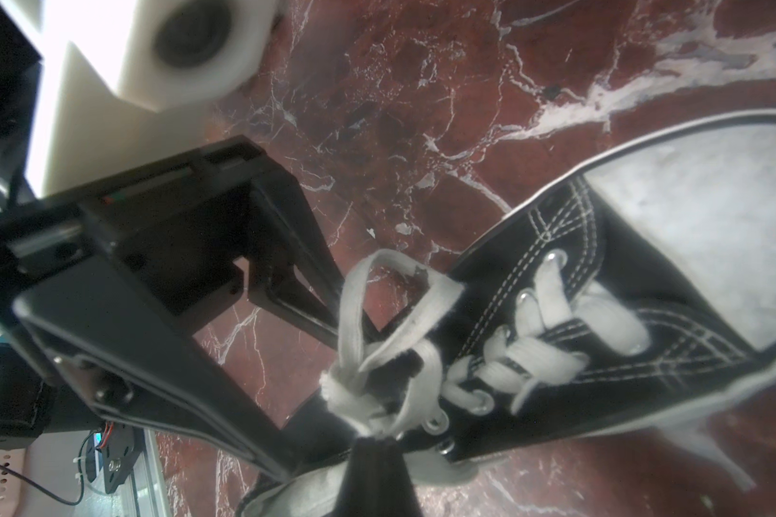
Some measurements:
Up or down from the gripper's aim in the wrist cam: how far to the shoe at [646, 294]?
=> 3.8 centimeters up
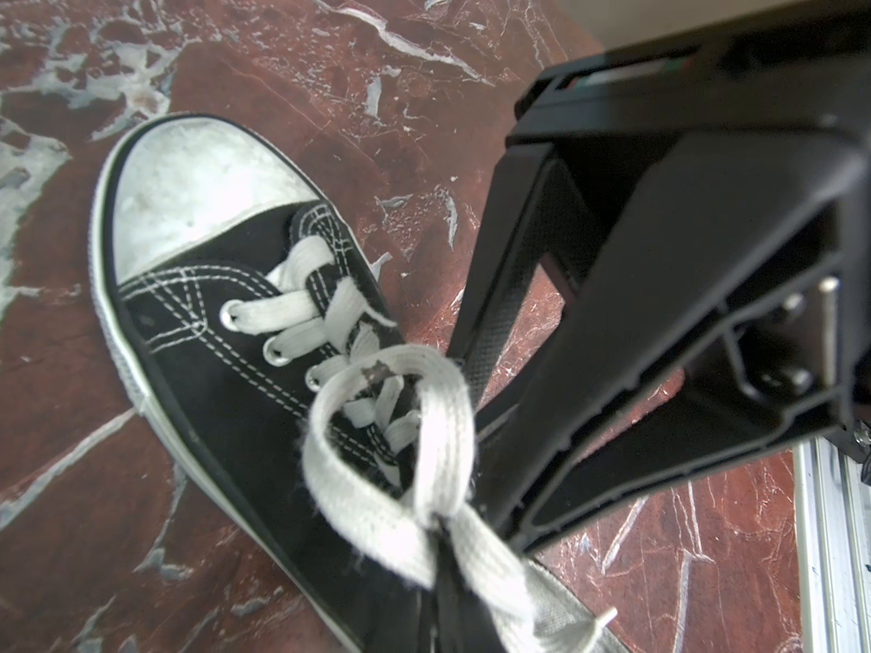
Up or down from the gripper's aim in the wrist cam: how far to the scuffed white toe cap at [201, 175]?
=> 7.5 centimeters up
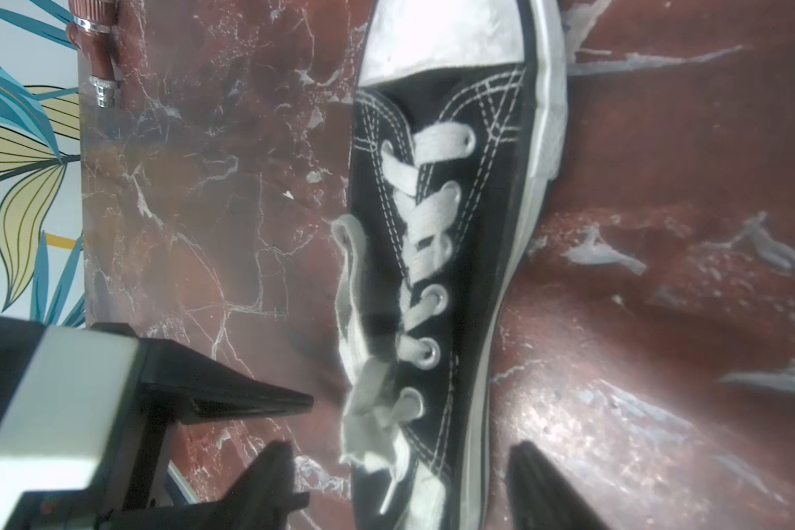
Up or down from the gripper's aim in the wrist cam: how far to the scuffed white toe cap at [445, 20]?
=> 10.1 centimeters up
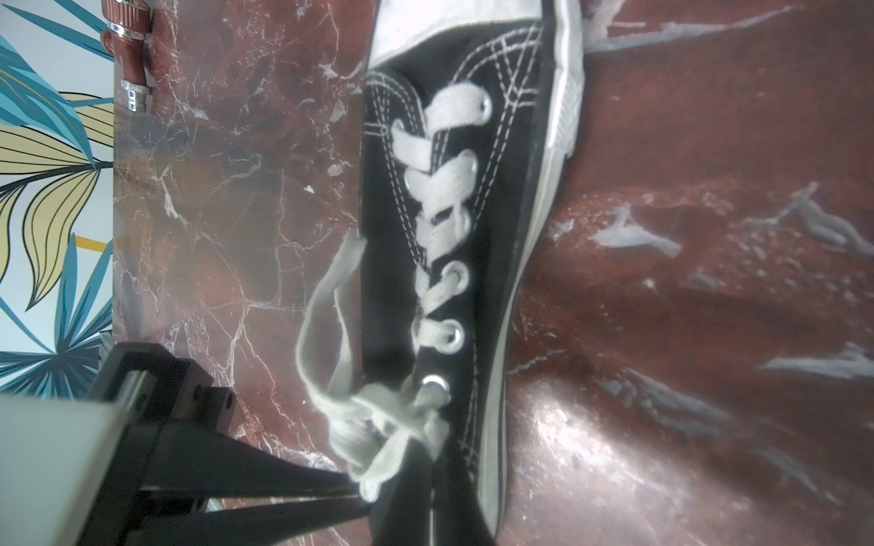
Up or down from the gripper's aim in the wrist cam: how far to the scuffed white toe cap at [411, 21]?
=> 11.1 centimeters up
